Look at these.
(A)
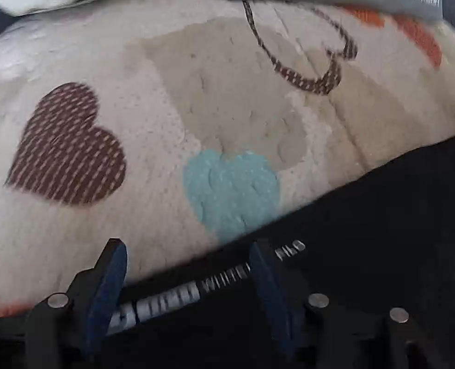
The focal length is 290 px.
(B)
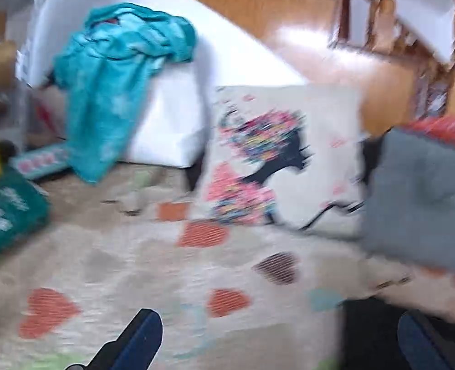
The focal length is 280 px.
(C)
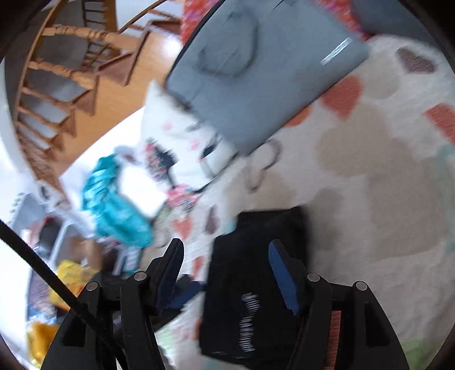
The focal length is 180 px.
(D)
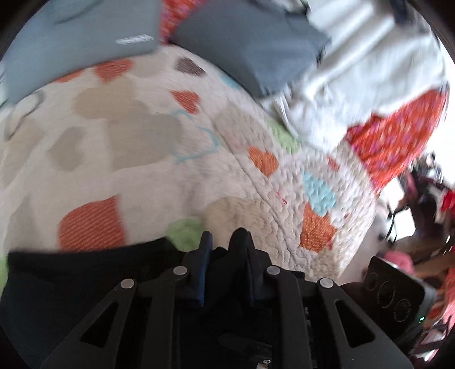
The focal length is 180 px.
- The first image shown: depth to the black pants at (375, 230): 151 mm
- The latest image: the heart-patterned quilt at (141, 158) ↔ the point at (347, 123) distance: 460 mm
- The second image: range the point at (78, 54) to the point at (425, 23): 3429 mm
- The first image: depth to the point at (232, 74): 178 mm
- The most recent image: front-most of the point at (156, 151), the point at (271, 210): the point at (156, 151)
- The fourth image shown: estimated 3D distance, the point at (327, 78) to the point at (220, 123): 297 mm
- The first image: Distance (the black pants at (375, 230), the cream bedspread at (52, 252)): 177 mm
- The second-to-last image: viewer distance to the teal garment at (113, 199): 671 mm
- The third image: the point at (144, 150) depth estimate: 534 mm
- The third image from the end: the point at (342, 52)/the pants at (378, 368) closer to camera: the pants at (378, 368)
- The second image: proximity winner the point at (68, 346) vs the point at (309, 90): the point at (68, 346)
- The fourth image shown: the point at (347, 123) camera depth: 344 mm
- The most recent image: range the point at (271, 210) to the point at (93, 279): 232 mm
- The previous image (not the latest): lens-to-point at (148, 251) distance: 716 mm
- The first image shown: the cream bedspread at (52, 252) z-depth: 118 mm
